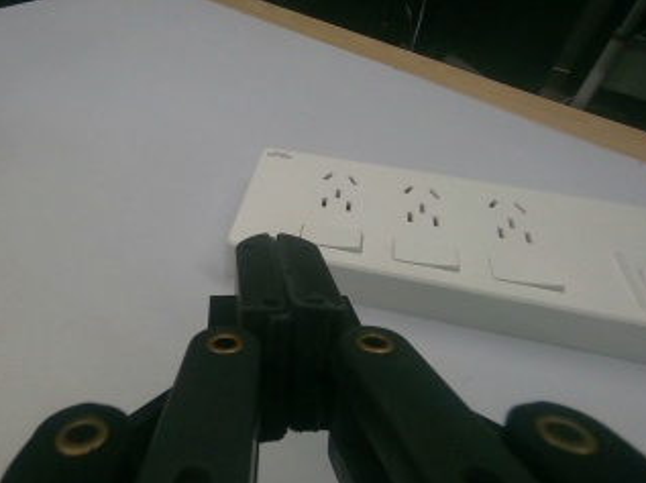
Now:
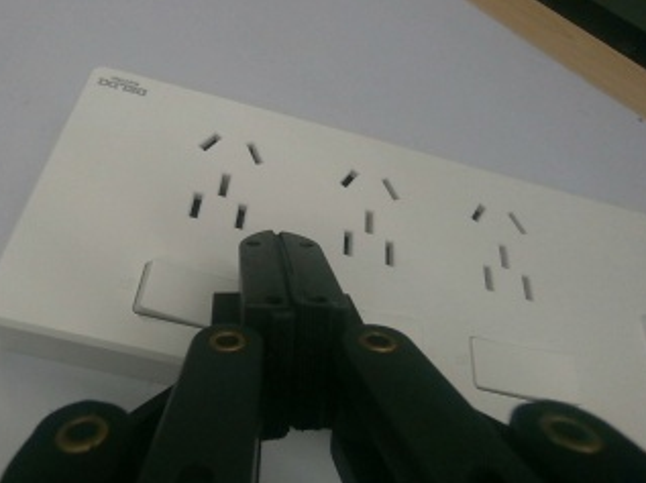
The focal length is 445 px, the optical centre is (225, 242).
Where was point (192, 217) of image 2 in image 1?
[323, 206]
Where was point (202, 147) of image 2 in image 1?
[324, 178]
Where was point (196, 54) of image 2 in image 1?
[310, 147]
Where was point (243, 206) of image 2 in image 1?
[349, 202]
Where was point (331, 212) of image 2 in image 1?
[398, 204]
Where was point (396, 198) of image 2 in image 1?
[438, 198]
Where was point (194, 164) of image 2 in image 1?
[320, 186]
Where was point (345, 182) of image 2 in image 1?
[406, 191]
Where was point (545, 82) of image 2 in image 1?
[557, 147]
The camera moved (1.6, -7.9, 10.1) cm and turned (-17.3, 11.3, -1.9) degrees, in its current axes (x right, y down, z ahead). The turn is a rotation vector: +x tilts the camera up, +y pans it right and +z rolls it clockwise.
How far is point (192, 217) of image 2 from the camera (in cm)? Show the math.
In image 1: (323, 206)
Lens distortion: small
Without the rotation = (323, 206) rotated by (17.3, -11.3, 1.9) degrees = (240, 67)
Disparity in y = 67 - 217 = -150 px
Pixels from centre = 67 - 242 = -175 px
Depth = (focal length × move down - pixels from centre × move ahead) / disparity = (445 × (-7.9) - (-175) × 10.1) / (-150) = (-3515.5 - (-1767.5)) / (-150) = -1748 / (-150) = 11.7 cm
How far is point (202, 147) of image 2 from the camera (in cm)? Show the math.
In image 1: (324, 178)
Lens distortion: small
Without the rotation = (324, 178) rotated by (17.3, -11.3, 1.9) degrees = (244, 35)
Disparity in y = 35 - 147 = -112 px
Pixels from centre = 35 - 242 = -207 px
Depth = (focal length × move down - pixels from centre × move ahead) / disparity = (445 × (-7.9) - (-207) × 10.1) / (-112) = (-3515.5 - (-2090.7)) / (-112) = -1424.8 / (-112) = 12.7 cm
